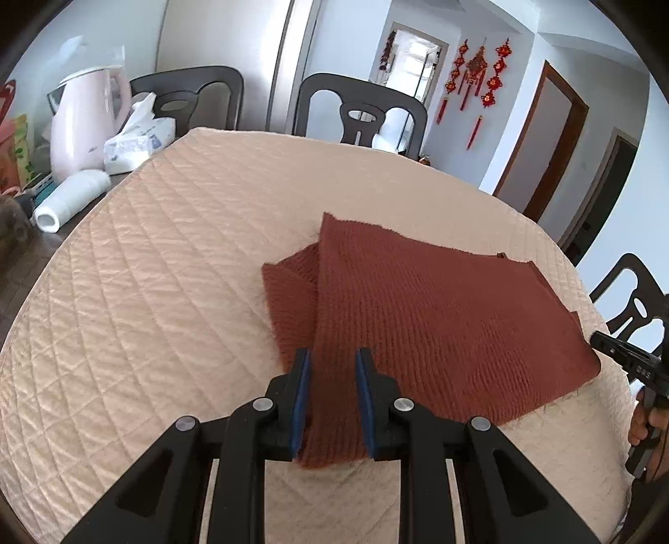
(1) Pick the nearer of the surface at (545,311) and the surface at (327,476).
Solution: surface at (327,476)
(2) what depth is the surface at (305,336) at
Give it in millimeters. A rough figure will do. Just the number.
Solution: 159
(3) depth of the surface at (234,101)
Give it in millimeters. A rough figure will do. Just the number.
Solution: 553
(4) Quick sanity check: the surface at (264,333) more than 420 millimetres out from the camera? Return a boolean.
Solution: False
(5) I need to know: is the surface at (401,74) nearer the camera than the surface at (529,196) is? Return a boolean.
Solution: False
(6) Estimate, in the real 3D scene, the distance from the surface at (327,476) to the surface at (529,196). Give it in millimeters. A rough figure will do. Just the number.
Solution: 3375
